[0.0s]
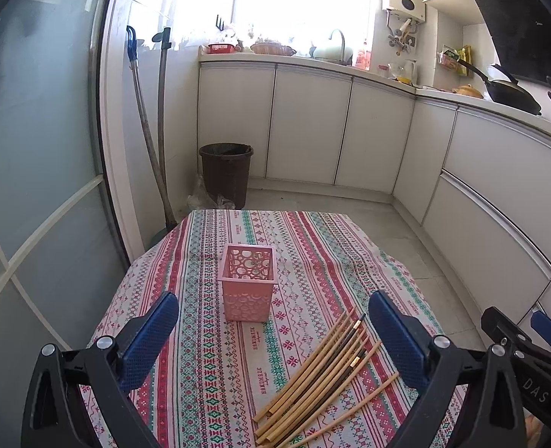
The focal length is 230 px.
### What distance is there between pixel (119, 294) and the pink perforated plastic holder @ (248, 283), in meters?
0.260

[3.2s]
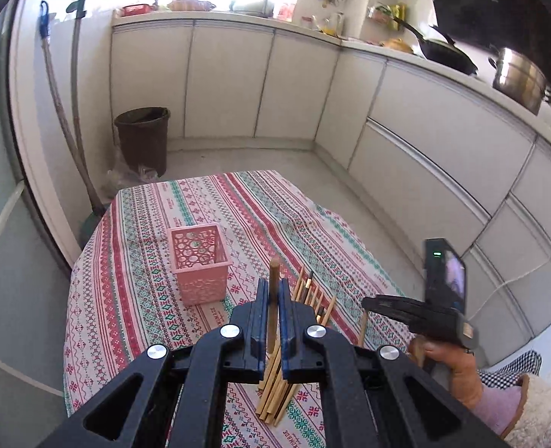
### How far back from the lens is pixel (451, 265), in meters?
0.203

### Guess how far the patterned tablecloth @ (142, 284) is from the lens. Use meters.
0.332

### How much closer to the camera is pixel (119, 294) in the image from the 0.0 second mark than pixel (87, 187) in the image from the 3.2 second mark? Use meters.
0.108

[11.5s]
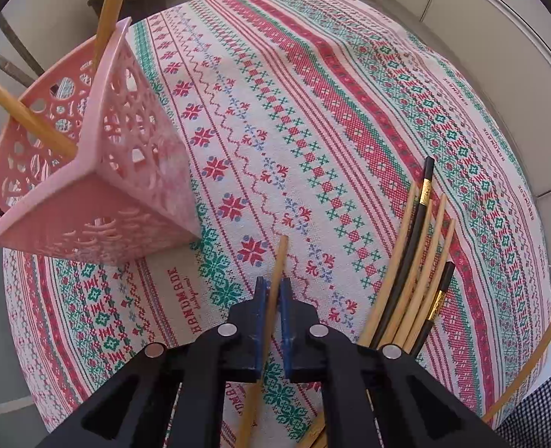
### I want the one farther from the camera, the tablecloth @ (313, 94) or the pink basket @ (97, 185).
tablecloth

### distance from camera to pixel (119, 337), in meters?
0.115

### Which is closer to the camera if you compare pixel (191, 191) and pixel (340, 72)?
pixel (191, 191)

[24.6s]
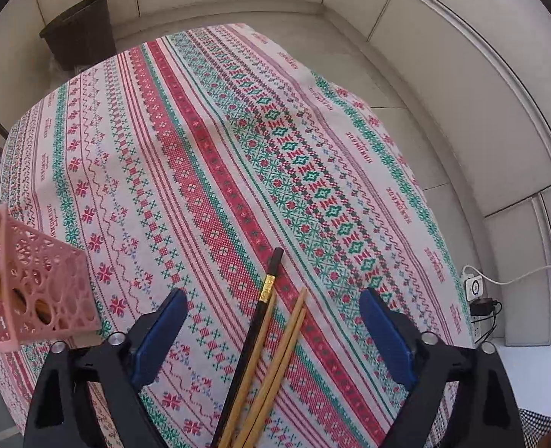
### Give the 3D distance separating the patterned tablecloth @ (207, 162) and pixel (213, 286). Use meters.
0.102

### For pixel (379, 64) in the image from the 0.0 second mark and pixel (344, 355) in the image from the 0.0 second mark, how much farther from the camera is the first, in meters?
1.047

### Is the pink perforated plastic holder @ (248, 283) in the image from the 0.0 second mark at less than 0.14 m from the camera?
no

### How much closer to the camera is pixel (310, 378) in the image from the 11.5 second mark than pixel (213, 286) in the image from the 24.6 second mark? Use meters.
0.095

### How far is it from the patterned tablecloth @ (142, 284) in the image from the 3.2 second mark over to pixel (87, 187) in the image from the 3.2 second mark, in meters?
0.343

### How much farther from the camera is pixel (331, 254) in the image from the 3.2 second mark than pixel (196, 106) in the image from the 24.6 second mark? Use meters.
0.275

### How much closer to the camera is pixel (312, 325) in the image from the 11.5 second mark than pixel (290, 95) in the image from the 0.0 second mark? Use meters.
0.988

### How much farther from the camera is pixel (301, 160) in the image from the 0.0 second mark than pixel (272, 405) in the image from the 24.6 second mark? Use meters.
1.124

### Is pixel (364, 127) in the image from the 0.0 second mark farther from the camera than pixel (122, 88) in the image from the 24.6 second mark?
yes

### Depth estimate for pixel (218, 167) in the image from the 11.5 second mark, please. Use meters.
0.141

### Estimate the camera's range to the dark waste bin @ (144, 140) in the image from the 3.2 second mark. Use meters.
0.801

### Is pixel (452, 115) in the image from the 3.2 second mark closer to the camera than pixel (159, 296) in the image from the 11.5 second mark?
no

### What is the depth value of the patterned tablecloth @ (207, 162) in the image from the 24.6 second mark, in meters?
0.189

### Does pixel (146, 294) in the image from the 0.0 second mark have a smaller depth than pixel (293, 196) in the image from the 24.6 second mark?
no

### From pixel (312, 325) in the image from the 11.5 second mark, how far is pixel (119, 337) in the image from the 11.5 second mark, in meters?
0.126

